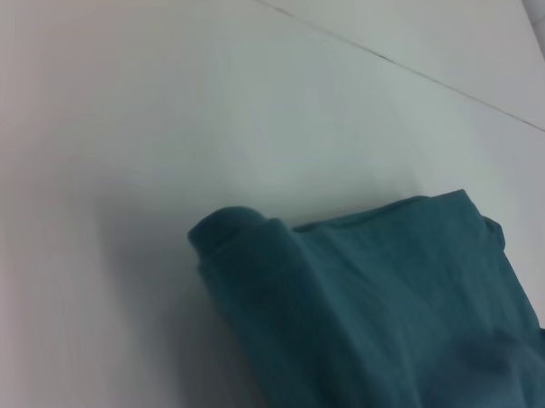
(1) So is the spot at pixel (146, 240) further from the camera than 300 millimeters, would you say?
[A] No [B] Yes
Solution: A
(2) In this image, is the spot at pixel (388, 202) over 100 millimeters away from the camera?
[A] No [B] Yes
Solution: B
(3) How far is the spot at pixel (214, 148) from me, looking through this camera?
[A] 513 millimeters [B] 277 millimeters
Solution: B
(4) Would you say the spot at pixel (18, 4) sits under 480 millimeters away from the camera?
[A] No [B] Yes
Solution: B
(5) What's the depth of the spot at pixel (313, 27) in this frame?
[A] 186 millimeters [B] 388 millimeters [C] 810 millimeters [D] 1691 millimeters
Solution: B
(6) How far would I have to move to get from the spot at pixel (388, 202) to the spot at pixel (18, 4) in a straight line?
[A] 119 millimeters [B] 247 millimeters
Solution: B
(7) Estimate how far from the lens the spot at pixel (401, 27) is.
[A] 493 millimeters [B] 293 millimeters [C] 174 millimeters [D] 831 millimeters
Solution: A
(8) Between the spot at pixel (305, 35) and the spot at pixel (214, 148), how far is it?
[A] 142 millimeters [B] 67 millimeters
Solution: A
